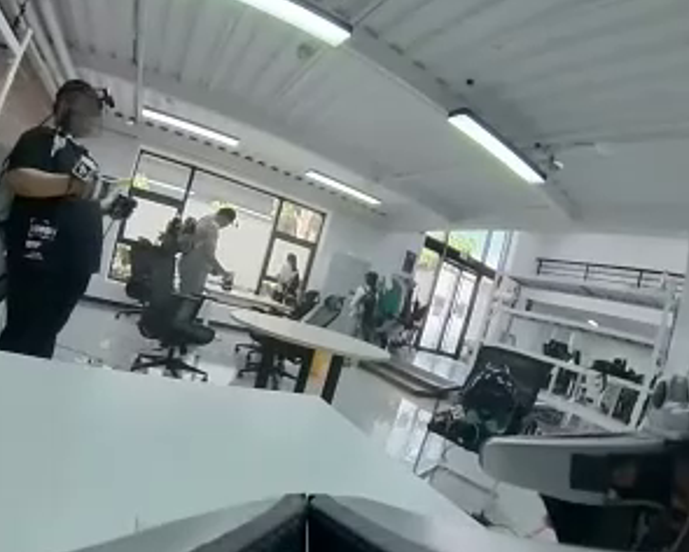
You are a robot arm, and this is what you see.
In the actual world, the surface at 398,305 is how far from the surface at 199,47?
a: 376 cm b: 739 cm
a
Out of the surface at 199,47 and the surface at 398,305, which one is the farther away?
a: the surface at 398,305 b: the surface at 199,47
a
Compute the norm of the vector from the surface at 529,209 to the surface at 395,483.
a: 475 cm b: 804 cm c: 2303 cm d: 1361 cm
a
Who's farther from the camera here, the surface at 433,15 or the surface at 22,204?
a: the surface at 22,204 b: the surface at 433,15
b
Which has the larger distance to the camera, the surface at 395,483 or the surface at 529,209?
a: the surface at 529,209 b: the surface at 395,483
a
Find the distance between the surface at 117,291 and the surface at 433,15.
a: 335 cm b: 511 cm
b
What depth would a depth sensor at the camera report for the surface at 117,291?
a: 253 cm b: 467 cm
b
